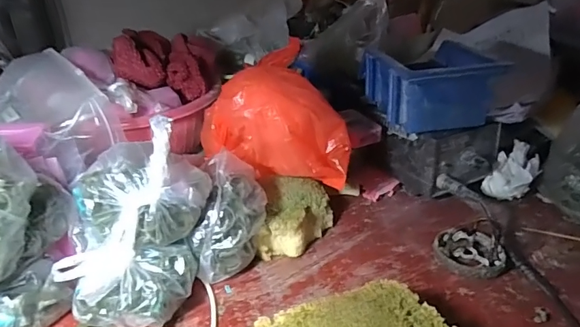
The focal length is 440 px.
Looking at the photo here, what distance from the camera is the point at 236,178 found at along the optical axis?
442 mm

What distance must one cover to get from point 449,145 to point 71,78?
1.529 ft

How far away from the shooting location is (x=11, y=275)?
351mm

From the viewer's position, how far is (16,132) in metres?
0.412

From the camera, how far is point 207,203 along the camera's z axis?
41.7cm

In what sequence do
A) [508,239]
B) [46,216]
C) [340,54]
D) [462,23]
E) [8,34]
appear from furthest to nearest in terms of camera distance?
[462,23], [8,34], [340,54], [508,239], [46,216]

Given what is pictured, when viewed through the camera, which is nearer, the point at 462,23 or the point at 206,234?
the point at 206,234

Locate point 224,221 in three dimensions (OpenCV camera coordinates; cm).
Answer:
(-6.2, 5.5, 41.5)

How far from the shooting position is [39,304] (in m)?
0.365

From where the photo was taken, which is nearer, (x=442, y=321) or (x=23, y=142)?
(x=442, y=321)

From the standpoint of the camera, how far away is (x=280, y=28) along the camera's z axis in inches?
30.35

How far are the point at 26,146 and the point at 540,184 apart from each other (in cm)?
59.3

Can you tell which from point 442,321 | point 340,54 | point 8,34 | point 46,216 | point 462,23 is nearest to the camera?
point 442,321

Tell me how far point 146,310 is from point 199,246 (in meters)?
0.078

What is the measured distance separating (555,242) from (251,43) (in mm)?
538

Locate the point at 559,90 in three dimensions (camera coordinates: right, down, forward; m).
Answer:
(0.432, -0.117, 0.698)

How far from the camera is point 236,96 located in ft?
1.472

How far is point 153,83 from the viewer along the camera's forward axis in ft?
1.880

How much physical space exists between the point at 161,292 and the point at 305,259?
0.156 meters

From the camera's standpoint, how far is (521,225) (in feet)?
1.650

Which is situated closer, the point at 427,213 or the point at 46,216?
the point at 46,216

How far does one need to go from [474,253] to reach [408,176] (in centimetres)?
13.5

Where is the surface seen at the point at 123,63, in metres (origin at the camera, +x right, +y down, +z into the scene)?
(-0.215, -0.129, 0.562)
